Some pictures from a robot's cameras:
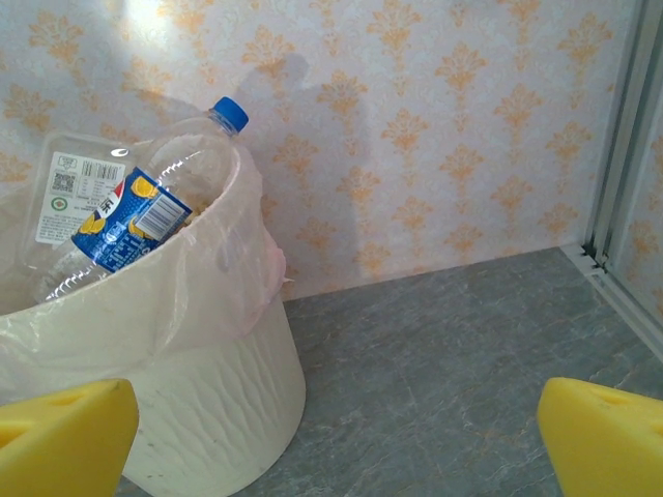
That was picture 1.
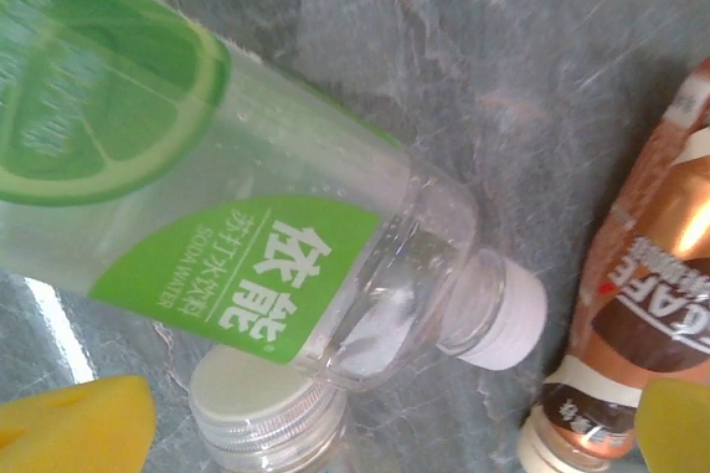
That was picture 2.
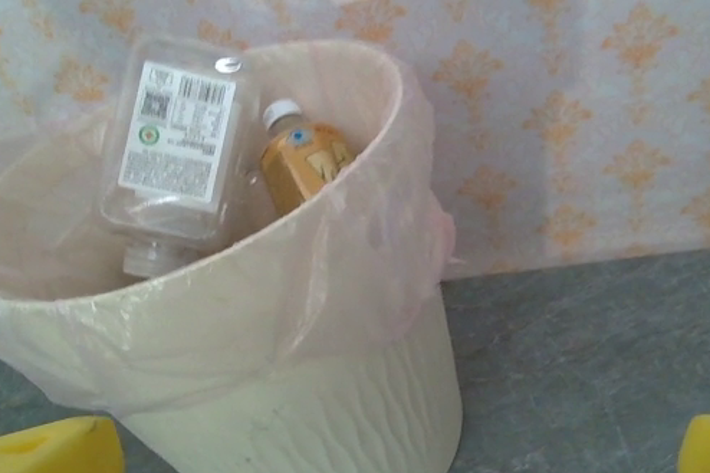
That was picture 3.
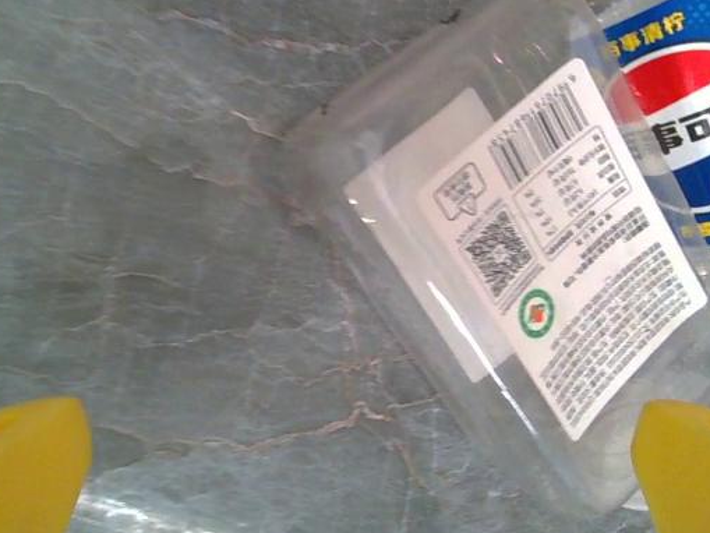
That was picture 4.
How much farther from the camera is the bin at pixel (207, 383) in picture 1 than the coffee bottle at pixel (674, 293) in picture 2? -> 179 mm
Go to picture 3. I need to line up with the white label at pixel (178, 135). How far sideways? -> Left 146 mm
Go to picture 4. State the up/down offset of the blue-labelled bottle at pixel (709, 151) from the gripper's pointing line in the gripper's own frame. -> Up 21 mm
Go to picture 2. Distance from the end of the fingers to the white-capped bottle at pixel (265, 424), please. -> 43 mm
